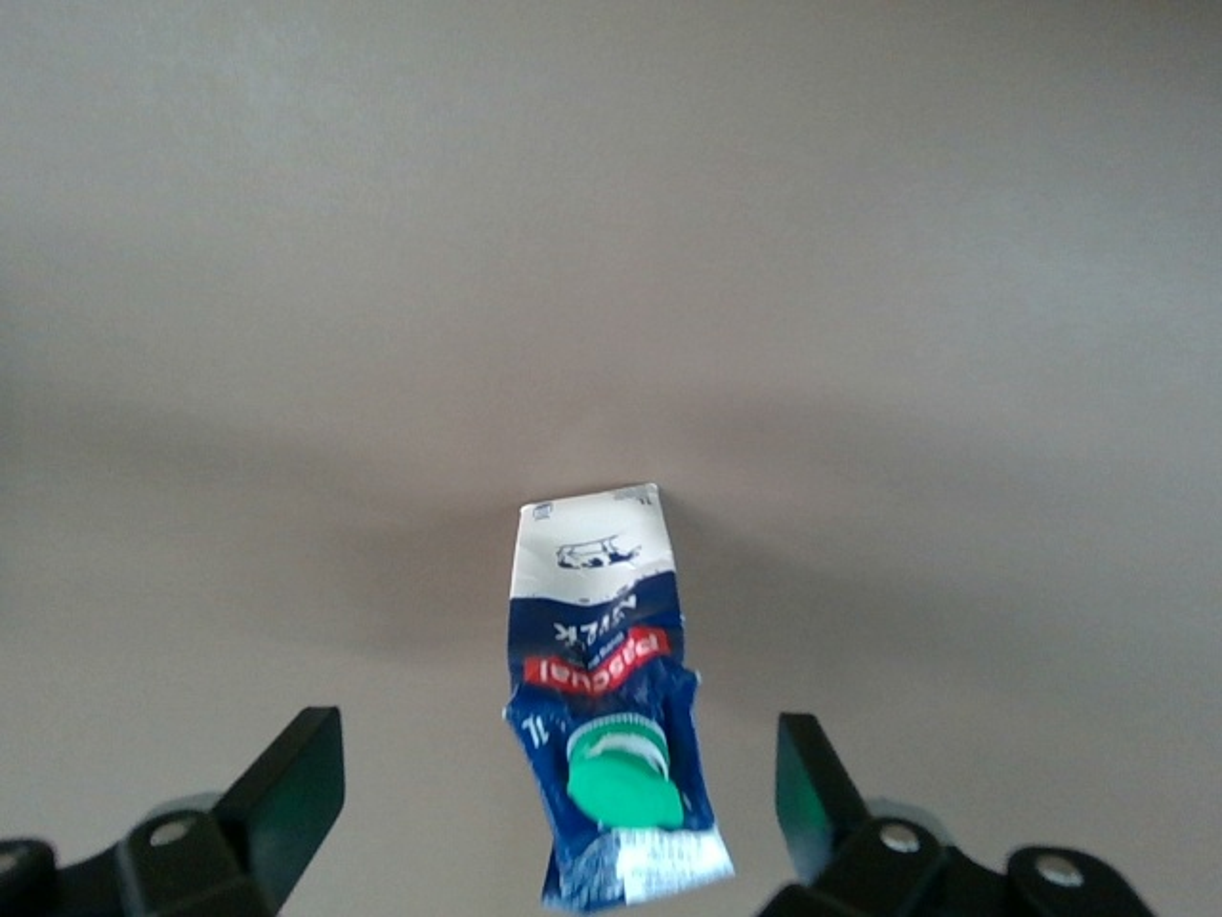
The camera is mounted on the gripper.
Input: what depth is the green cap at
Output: The green cap sits about 8.4 inches away.
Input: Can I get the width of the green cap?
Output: Somewhere near 1.1 inches.
